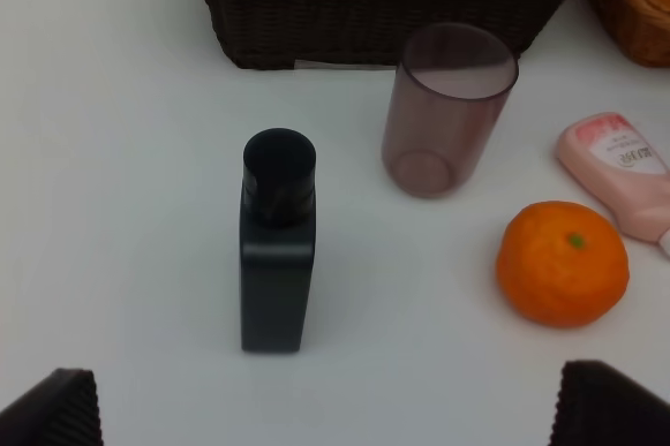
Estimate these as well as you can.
If this image were projected onto a thin screen and watched from behind the screen, would the bottle at 276,241 appear to the left or right of the cup? -> right
If sunlight bounced off a mirror at the bottle at 276,241 and landed on the cup, which way in the frame would the reflected light travel, right or left? -> right
Scanning this photo from top to bottom, which of the cup or the bottle at 276,241 do you reach last? -> the bottle
